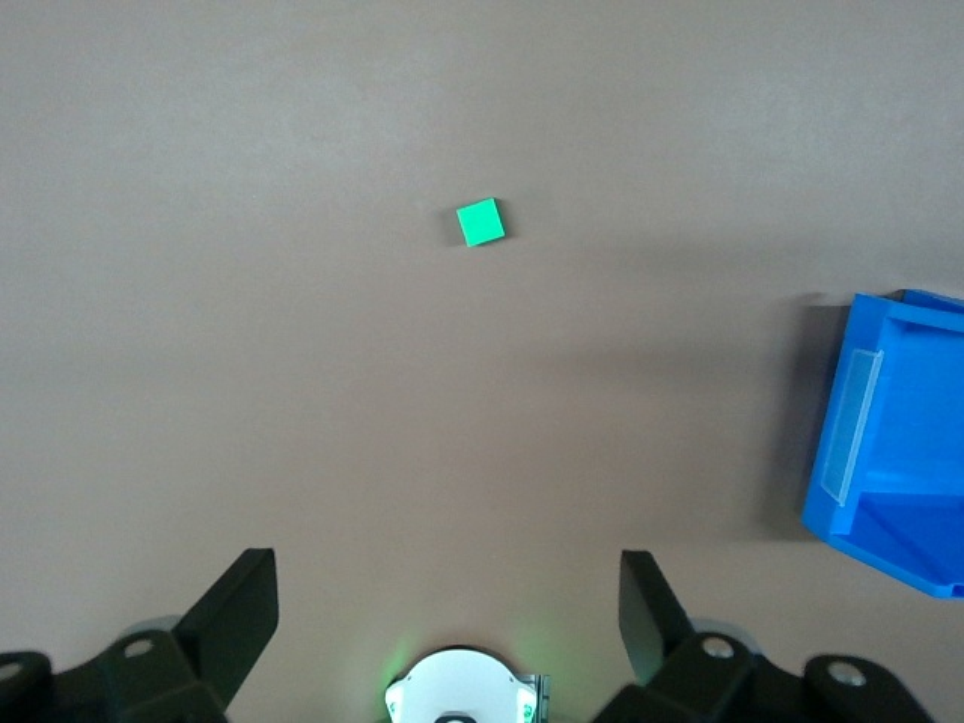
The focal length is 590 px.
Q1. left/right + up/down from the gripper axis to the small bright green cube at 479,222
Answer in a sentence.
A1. The sideways and vertical offset from the gripper's axis to the small bright green cube at 479,222 is 4 millimetres to the right and 161 millimetres up.

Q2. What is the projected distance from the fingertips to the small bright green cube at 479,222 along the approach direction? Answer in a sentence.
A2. The remaining forward travel before the fingers are even with the small bright green cube at 479,222 is 374 millimetres.

